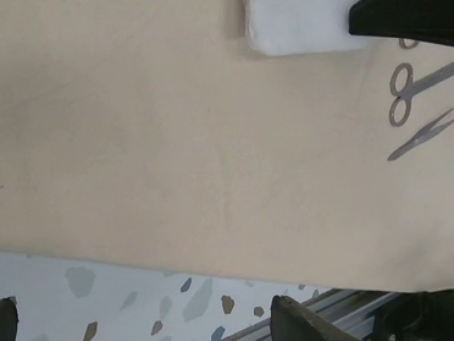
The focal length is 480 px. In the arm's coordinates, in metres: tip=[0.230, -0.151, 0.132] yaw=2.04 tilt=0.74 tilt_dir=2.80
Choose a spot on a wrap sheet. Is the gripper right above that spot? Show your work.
Wrap sheet: at (84, 111)
Spot straight below the gripper: (24, 202)
Error right in the image ≈ 0.036 m
Error up in the image ≈ 0.042 m
Image right, in the arm's axes = (cos(yaw), sin(yaw)) = (cos(2.04), sin(2.04)) = (-0.452, 0.892)
Image up, in the arm's axes = (-sin(yaw), cos(yaw)) = (-0.892, -0.452)
Move = error right × image right + error up × image up = 0.036 × (-0.452, 0.892) + 0.042 × (-0.892, -0.452) = (-0.054, 0.013) m
Goal = tip + move = (0.230, -0.151) + (-0.054, 0.013) = (0.176, -0.138) m
Length of the move = √((-0.054)² + 0.013²) = 0.056 m
Lined up (within 0.02 m)? 0.056 ≥ 0.02, so no
